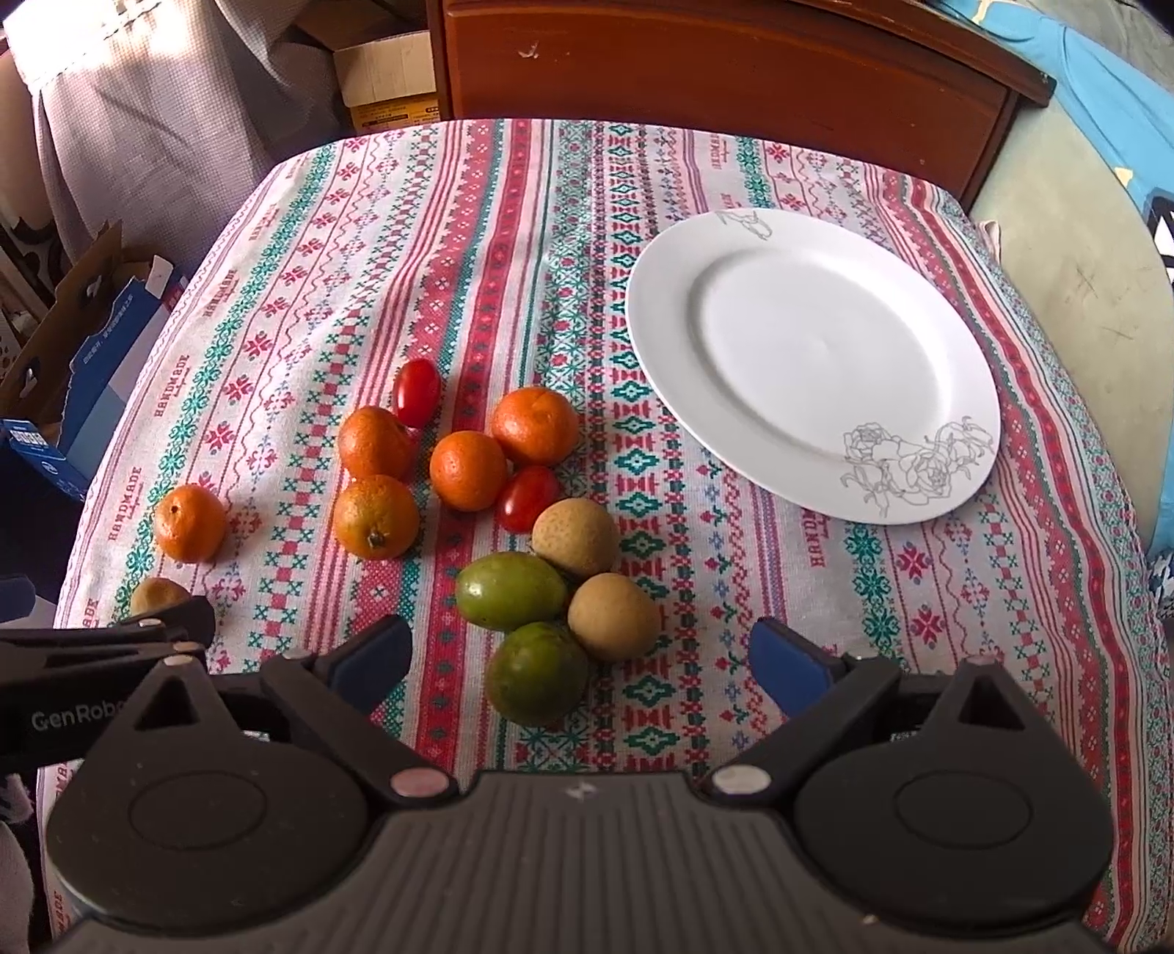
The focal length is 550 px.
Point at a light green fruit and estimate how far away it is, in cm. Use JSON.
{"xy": [511, 591], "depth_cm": 16.8}
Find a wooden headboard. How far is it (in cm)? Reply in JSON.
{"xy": [734, 66], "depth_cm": 28.5}
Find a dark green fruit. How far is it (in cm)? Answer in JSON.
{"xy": [535, 672], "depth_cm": 15.1}
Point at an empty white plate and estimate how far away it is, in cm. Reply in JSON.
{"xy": [811, 366], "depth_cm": 24.0}
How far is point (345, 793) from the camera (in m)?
0.051
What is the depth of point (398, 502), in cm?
18.0
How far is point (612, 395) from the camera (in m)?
0.233
